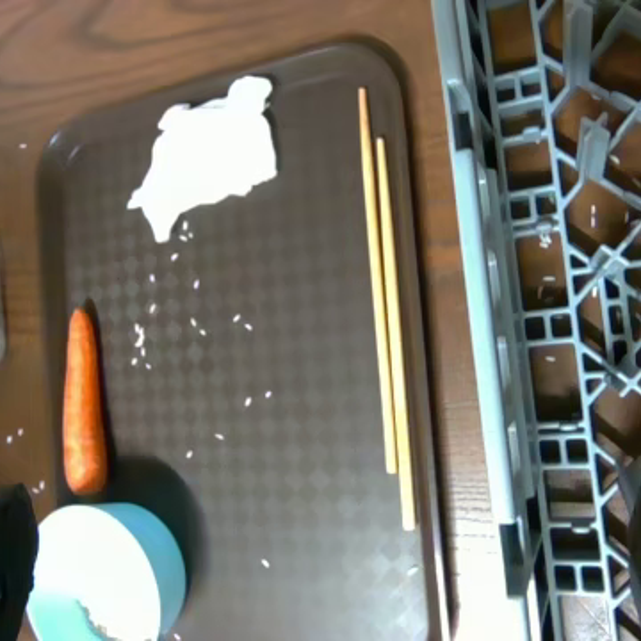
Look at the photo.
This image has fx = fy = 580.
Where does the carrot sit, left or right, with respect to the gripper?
Left
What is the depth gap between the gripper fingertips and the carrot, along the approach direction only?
27.6 centimeters
